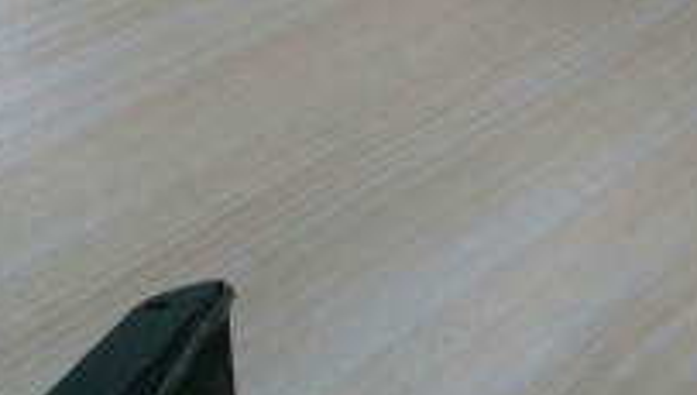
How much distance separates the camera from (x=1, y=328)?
13.8cm

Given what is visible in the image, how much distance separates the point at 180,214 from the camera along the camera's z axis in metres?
0.153

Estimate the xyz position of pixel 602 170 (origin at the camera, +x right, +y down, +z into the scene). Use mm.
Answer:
(55, -6, 158)

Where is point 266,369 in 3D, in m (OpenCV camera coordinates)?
(-0.014, 0.031, 0.132)

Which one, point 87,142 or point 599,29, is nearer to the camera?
point 87,142

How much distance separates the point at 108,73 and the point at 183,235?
49 mm

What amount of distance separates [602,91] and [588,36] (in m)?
0.019

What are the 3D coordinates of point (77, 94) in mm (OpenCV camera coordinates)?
(-59, -22, 173)

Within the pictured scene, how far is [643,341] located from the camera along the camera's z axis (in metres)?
0.133

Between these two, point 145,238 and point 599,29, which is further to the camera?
point 599,29

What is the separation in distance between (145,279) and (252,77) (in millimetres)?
56

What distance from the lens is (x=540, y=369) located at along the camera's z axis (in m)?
0.130

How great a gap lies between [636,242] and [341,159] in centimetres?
6.4

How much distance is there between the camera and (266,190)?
0.156 meters

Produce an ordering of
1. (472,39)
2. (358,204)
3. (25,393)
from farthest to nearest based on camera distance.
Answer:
(472,39) → (358,204) → (25,393)

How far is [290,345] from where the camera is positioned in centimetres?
13.5

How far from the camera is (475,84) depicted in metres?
0.174

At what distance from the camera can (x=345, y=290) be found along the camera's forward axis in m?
0.142

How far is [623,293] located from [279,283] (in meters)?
0.066

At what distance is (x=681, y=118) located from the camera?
0.167 meters

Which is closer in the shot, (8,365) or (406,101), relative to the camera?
(8,365)

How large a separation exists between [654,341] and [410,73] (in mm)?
82

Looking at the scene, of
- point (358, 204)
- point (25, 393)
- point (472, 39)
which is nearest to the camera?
point (25, 393)
